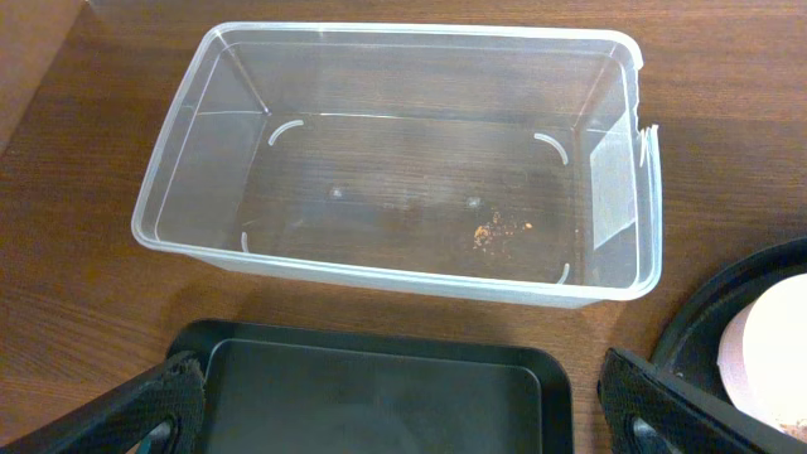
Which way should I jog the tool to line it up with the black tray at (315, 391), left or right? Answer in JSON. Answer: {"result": "left"}
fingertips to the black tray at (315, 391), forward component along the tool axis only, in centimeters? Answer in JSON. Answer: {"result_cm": 14.5}
